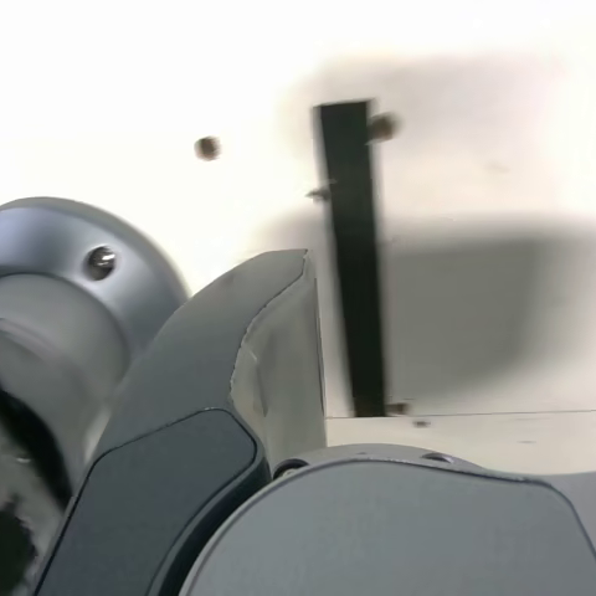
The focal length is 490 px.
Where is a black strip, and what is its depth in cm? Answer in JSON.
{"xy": [342, 121], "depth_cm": 16.8}
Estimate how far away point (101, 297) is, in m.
0.189
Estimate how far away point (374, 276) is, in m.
0.200
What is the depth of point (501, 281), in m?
0.197
